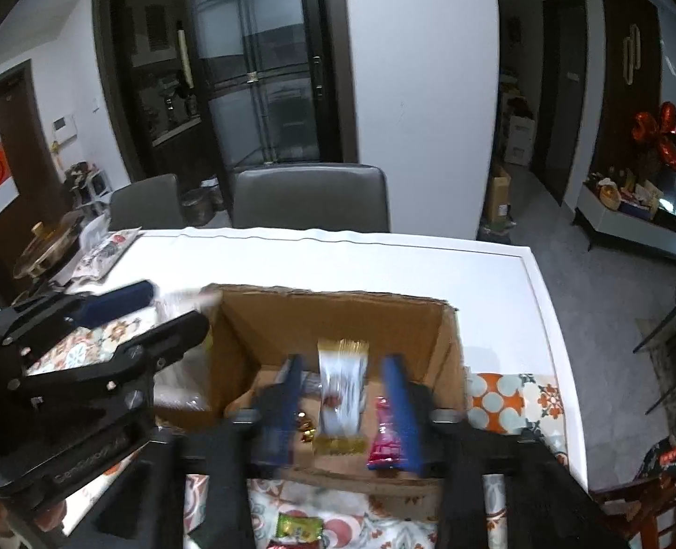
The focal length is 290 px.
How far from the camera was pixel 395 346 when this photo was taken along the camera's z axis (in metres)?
0.280

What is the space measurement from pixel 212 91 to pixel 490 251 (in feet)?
4.982

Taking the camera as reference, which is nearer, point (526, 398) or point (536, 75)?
point (526, 398)

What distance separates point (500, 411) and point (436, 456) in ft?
0.971

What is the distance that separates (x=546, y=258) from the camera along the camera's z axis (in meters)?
1.539

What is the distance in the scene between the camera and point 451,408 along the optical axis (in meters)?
0.180

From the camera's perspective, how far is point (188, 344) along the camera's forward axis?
0.397 feet

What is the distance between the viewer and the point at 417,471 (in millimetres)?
68

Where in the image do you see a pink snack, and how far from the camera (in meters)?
[385,435], 0.262 meters

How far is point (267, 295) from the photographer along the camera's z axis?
0.261 meters

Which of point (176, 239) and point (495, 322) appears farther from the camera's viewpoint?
point (176, 239)

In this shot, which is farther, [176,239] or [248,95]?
[248,95]

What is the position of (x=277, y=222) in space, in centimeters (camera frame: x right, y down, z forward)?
(-14.1, -12.1, 65.8)

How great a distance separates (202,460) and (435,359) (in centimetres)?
23.8

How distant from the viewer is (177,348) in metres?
0.110

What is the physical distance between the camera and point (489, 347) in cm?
35.5

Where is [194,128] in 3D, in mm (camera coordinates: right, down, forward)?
(-1255, -1281, 2068)

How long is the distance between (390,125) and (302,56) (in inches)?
20.97
